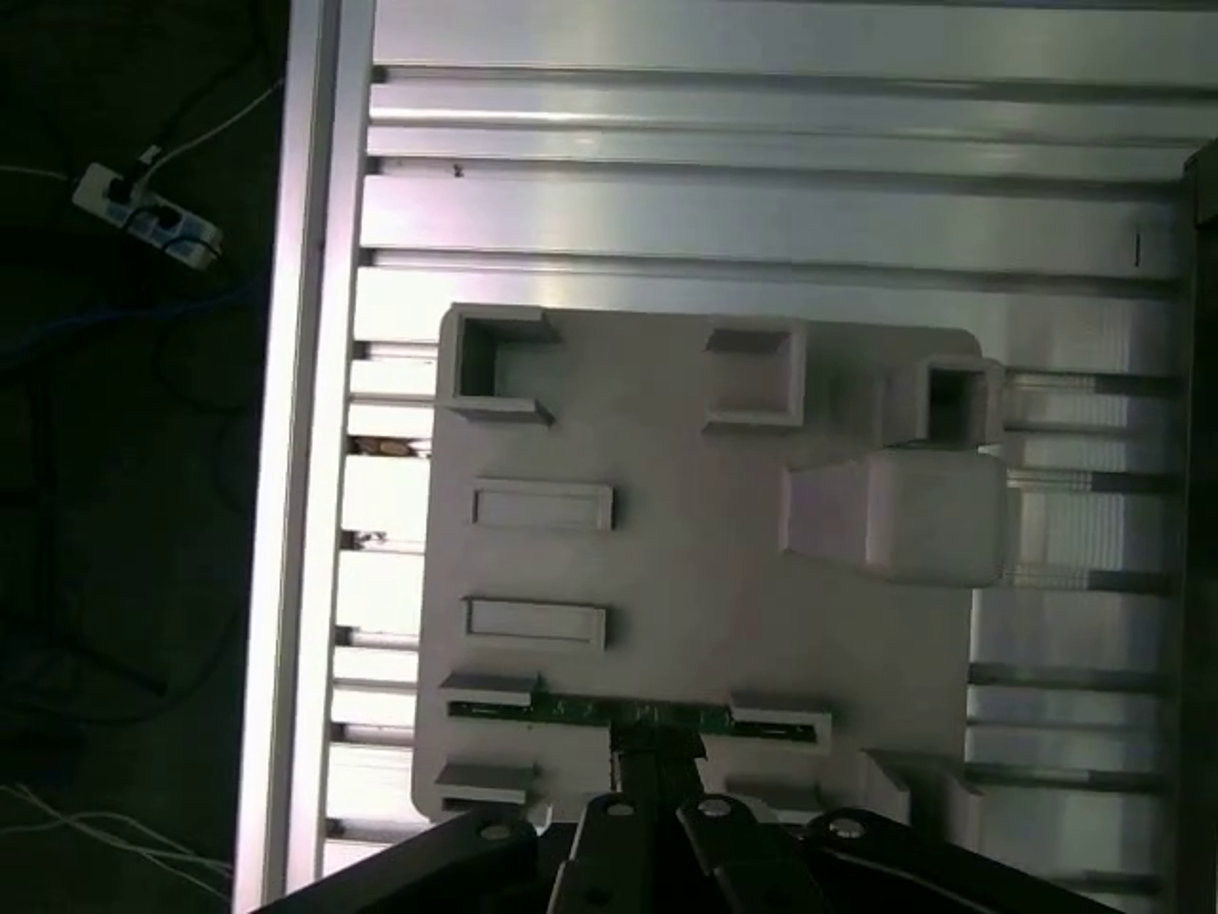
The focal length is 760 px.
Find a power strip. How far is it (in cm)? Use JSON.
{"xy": [187, 238], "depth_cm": 116.6}
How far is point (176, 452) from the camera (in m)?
1.16
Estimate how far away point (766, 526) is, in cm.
29.8
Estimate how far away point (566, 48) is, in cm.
31.7
